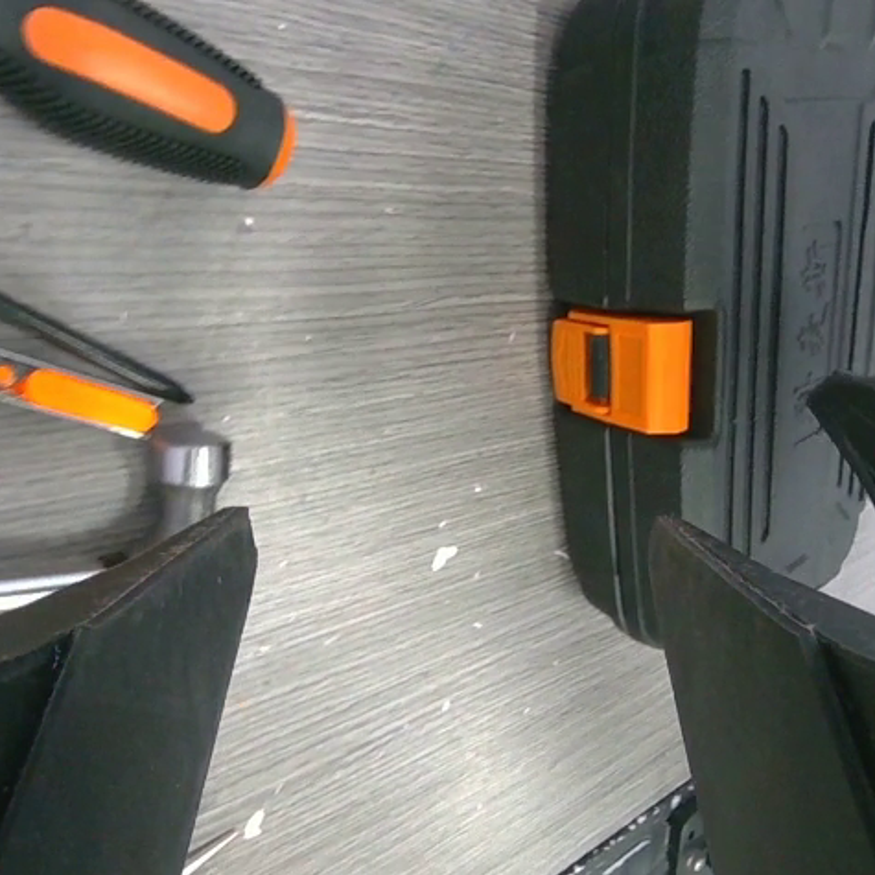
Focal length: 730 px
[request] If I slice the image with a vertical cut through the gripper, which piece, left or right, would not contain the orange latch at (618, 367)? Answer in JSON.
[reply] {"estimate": "left"}
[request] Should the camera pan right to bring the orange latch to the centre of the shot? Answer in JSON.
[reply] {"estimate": "yes"}
